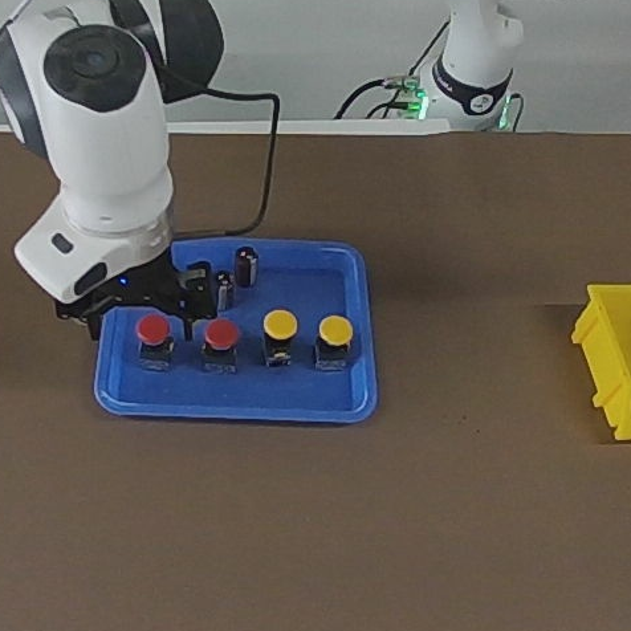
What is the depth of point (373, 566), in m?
0.87
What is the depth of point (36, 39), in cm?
58.2
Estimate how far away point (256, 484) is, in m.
0.92
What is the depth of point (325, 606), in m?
0.84
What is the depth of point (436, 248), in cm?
111.9
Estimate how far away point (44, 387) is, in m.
0.99
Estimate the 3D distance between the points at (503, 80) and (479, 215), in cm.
28.9
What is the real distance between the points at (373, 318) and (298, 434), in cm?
18.5
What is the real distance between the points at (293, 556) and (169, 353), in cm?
27.6
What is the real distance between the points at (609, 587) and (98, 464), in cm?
56.3
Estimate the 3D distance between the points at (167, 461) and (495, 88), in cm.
81.1
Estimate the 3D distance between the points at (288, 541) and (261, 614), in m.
0.08
